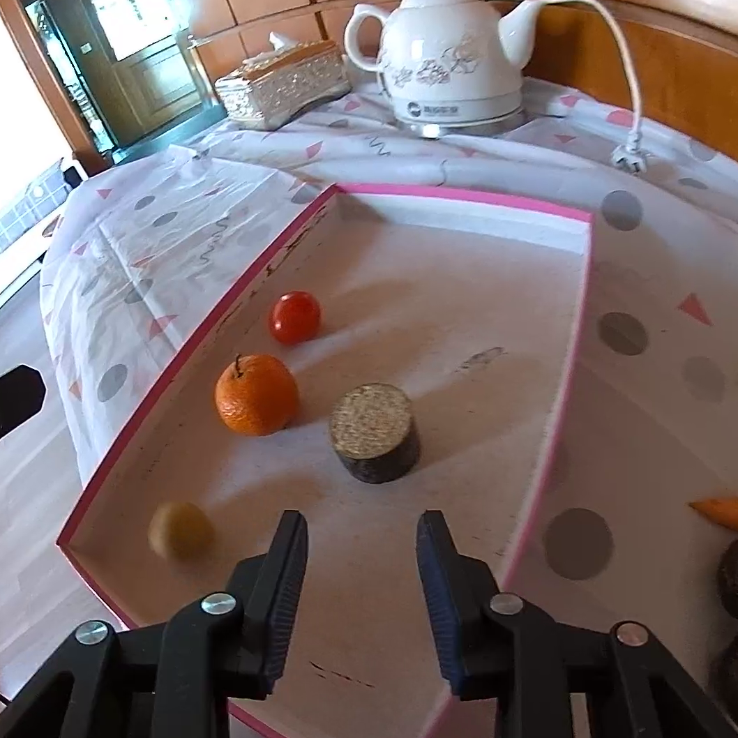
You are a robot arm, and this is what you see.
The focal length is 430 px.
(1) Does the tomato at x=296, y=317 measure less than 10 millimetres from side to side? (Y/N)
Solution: N.
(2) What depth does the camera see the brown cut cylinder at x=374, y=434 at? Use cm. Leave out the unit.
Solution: 16.8
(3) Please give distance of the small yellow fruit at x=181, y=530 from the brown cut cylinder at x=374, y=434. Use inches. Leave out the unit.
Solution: 3.6
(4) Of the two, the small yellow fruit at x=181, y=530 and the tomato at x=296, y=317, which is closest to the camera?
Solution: small yellow fruit
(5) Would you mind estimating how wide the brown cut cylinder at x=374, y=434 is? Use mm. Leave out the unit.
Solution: 34
